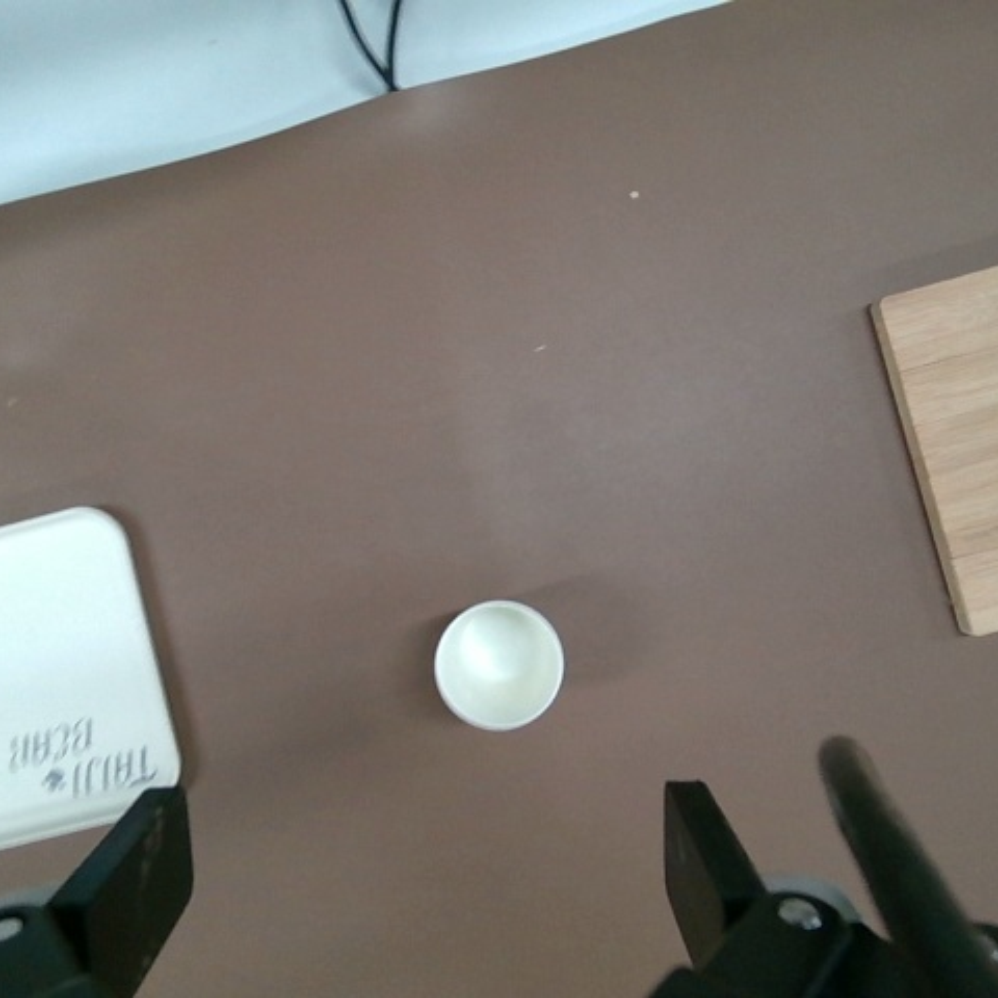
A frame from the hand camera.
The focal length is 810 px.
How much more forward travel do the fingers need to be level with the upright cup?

around 0.327 m

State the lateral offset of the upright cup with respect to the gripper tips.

0.027 m right

